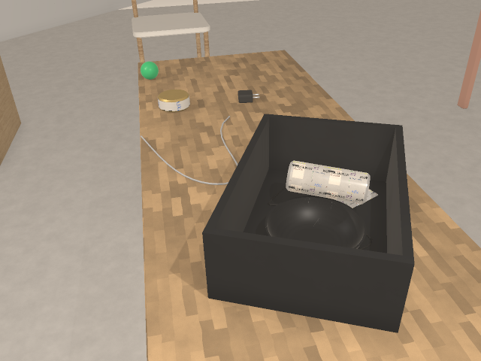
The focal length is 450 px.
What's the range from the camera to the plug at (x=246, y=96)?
approx. 123.5 cm
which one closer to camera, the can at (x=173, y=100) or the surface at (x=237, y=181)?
the surface at (x=237, y=181)
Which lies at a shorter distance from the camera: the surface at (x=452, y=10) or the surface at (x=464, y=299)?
the surface at (x=464, y=299)
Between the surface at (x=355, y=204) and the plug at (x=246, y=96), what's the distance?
approx. 52.8 cm
